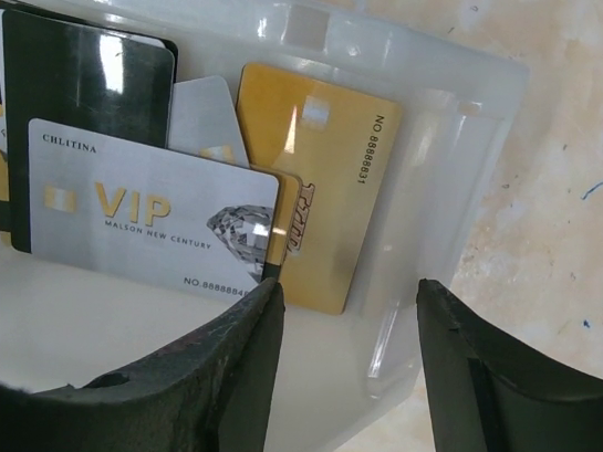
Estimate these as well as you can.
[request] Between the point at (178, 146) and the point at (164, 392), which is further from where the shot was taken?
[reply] the point at (178, 146)
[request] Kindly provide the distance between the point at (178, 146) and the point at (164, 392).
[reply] Around 4.7 inches.
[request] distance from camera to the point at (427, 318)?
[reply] Roughly 4.9 inches.
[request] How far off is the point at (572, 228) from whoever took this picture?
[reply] I'd say 7.3 inches.
